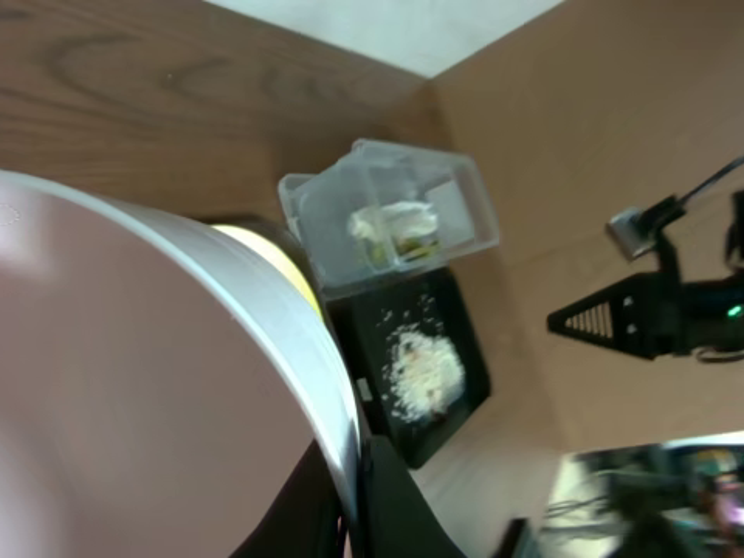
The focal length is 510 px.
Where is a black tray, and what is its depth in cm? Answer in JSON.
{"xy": [420, 301], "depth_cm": 69.0}
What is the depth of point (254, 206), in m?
0.488
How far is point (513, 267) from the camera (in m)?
1.003
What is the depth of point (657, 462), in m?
2.309
